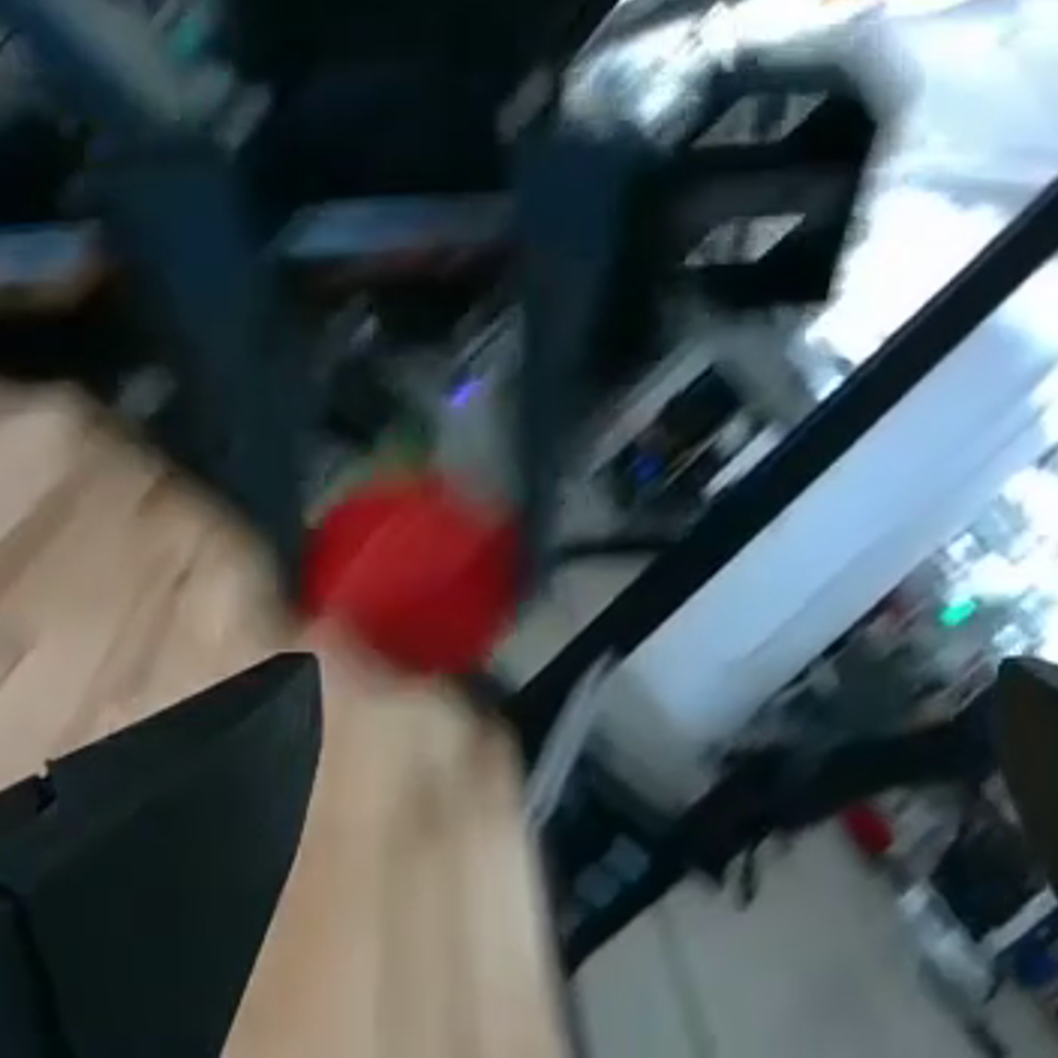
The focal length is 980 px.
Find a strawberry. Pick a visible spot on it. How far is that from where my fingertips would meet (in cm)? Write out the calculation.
Where the fingertips would meet: at (663, 698), depth ≈ 11.0 cm
Strawberry: at (410, 566), depth ≈ 12.3 cm
Ahead = object depth - fingertip depth = 12.3 - 11.0 = 1.3 cm
Right of the fingertips ≈ -3.1 cm
Down from the fingertips ≈ -1.4 cm
Total distance = √(ahead² + right² + down²) = √(1.3² + (-3.1)² + (-1.4)²) = 3.6 cm
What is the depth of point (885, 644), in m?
4.17
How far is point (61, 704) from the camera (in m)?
0.39
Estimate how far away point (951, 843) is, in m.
3.94
